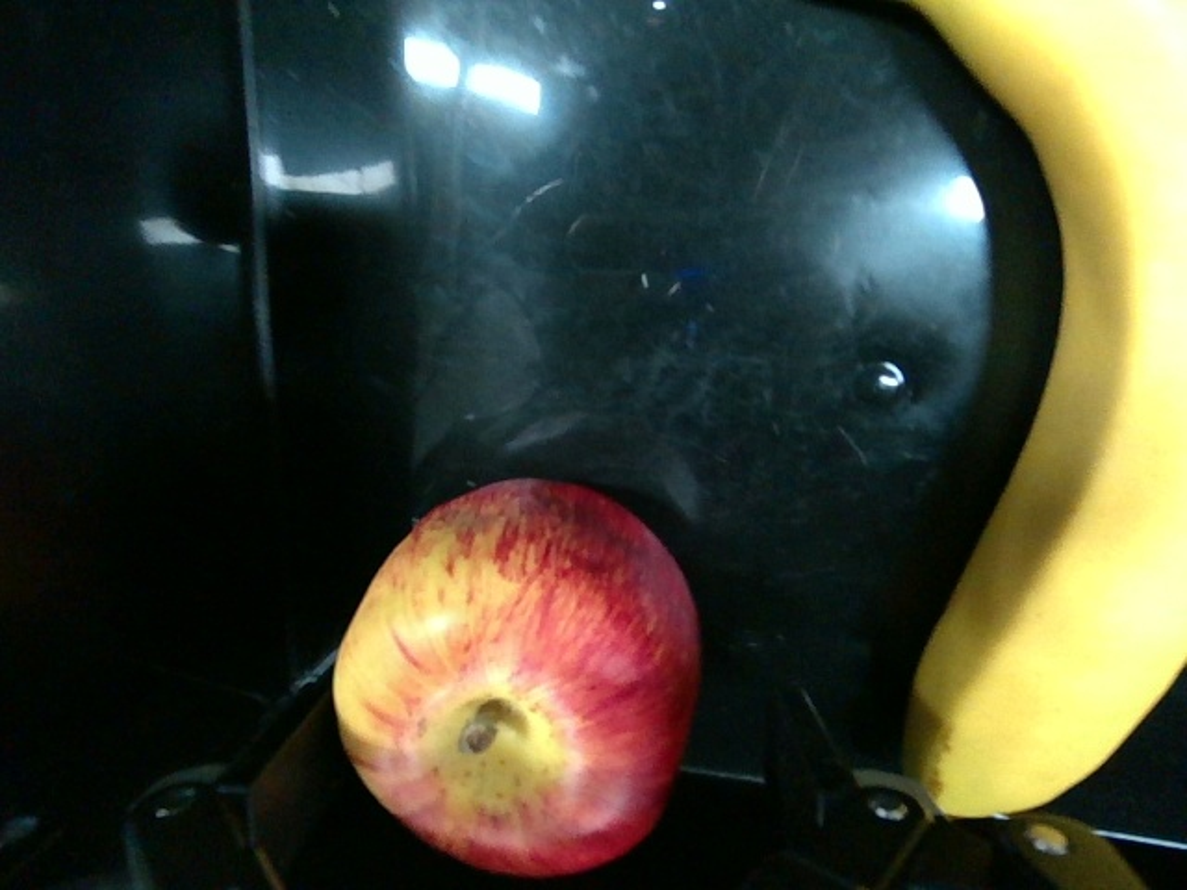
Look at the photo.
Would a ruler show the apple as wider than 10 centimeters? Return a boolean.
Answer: false
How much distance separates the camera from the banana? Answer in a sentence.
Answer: It's about 13.2 centimeters away.
